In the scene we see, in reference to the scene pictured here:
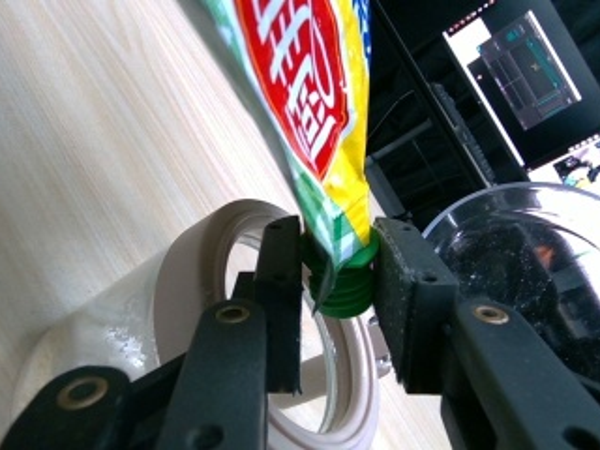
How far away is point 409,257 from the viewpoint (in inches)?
3.19

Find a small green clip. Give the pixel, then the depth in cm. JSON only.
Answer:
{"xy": [345, 287], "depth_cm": 9.0}

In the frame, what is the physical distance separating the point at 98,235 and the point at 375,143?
185.8cm

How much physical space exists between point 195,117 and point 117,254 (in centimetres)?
15.0

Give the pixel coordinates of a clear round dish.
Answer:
(561, 272)

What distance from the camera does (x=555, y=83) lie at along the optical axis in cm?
150.6

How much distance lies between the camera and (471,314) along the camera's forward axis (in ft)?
0.23

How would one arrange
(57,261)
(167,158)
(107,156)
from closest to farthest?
(57,261) → (107,156) → (167,158)

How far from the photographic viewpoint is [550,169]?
5.191 ft

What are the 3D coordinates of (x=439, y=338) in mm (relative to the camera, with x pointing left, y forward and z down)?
(-26, 76, 21)

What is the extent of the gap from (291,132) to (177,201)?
18.5cm

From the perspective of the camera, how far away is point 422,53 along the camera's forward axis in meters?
1.67

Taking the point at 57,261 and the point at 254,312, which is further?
the point at 57,261

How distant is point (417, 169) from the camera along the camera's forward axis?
1.94m

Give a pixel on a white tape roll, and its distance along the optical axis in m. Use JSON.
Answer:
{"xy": [194, 272], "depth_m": 0.088}

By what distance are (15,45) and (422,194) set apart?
1.89 metres

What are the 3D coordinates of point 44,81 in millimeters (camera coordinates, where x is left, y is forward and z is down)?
(131, 207, -74)

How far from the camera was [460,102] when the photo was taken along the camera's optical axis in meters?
1.70

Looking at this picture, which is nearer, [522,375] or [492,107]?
[522,375]

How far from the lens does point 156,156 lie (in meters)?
0.25
